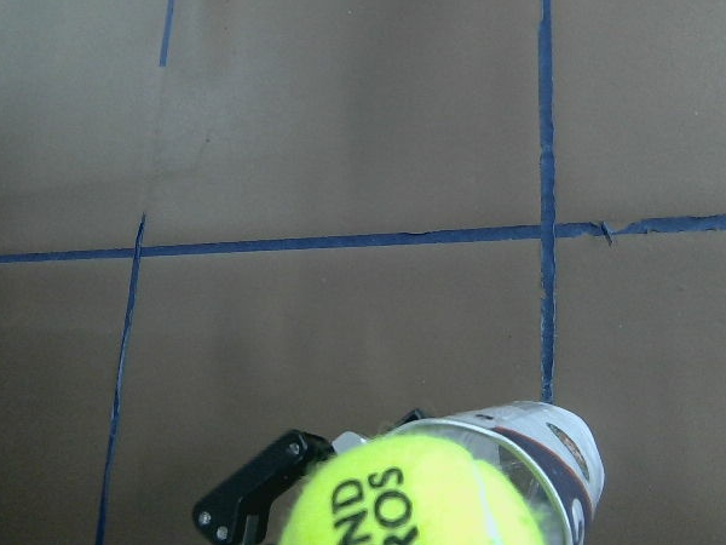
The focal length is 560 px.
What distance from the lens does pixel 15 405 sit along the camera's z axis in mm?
615

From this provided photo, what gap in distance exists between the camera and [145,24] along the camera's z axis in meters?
0.633

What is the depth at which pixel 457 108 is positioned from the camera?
44.2 centimetres

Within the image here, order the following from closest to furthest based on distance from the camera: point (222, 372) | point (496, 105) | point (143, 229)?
point (496, 105)
point (222, 372)
point (143, 229)

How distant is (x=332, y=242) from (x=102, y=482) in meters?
0.327

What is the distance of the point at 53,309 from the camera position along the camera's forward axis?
615mm

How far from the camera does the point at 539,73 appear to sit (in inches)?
16.46

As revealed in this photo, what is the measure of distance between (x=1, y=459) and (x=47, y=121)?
0.397 m

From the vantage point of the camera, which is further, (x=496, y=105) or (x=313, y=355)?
(x=313, y=355)

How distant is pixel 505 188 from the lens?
0.414 metres

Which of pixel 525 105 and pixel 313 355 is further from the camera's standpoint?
pixel 313 355

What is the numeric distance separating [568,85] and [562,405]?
22.7 centimetres

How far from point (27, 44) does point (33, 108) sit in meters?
0.105

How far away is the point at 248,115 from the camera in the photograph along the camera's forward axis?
1.767ft

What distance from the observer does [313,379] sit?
45.6 cm

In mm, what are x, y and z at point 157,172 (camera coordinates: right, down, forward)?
(-214, -104, 581)

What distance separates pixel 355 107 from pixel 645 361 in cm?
30.2

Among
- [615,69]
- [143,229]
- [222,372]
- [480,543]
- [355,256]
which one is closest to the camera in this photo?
[480,543]

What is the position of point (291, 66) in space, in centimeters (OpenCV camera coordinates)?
(-6.8, -19.5, 52.6)

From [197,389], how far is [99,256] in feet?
0.661

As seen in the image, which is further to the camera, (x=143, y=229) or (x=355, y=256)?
(x=143, y=229)

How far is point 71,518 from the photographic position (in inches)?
21.52

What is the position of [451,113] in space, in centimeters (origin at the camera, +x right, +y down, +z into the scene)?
(7.1, -12.6, 44.4)
